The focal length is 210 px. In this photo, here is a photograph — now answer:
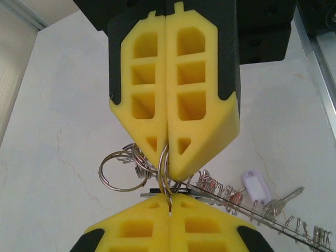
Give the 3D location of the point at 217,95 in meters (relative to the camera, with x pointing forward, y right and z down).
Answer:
(0.074, 0.017, -0.010)

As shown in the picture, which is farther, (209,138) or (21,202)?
(21,202)

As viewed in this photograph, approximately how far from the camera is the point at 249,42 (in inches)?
4.51

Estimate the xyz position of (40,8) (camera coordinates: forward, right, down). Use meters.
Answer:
(0.705, -0.426, -0.393)

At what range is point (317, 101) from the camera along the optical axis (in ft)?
0.868

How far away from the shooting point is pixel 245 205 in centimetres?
25.8

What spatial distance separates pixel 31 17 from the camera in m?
0.718

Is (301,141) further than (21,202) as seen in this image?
No

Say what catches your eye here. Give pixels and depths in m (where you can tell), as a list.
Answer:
- keyring [163, 171]
- keys [283, 201]: 0.242 m
- whitish tag [255, 186]: 0.260 m
- smaller ring [122, 189]

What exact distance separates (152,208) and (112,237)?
0.78 inches

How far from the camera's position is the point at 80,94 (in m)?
0.485

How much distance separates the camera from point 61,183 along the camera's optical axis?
1.337ft

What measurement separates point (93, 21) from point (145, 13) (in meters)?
0.038

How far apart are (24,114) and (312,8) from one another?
655 millimetres

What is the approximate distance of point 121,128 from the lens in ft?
1.284

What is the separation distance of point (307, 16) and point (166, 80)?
324 mm

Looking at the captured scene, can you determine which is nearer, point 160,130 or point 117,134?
point 160,130

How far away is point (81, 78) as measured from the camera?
0.507m
